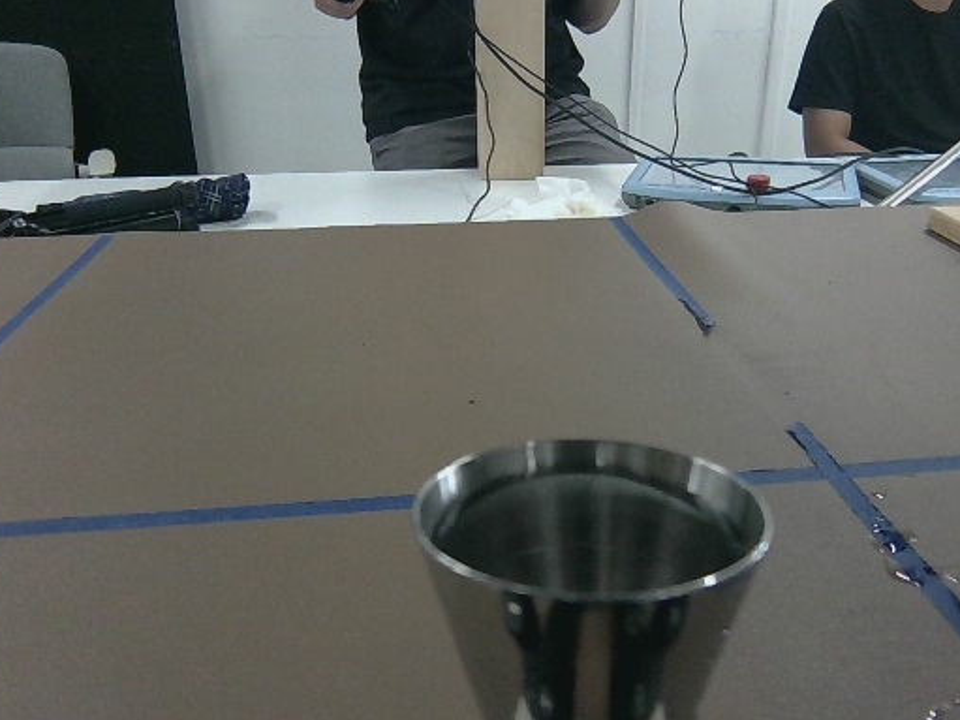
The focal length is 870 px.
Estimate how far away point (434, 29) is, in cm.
147.3
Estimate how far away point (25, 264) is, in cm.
62.0
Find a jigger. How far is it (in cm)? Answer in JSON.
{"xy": [607, 608], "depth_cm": 13.7}
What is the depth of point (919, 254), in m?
0.63
